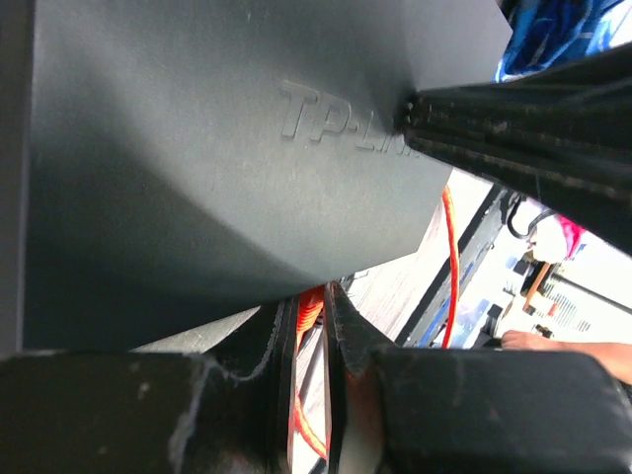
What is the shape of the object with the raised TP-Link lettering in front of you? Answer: It is a flat, boxy shape with straight edges.
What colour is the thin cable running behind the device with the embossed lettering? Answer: Orange-red
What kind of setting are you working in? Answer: A cluttered indoor work area
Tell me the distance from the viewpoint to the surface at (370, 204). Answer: 12.2 centimeters
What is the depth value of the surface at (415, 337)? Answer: 39.2 centimeters
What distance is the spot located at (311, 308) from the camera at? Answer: 14.1 centimeters
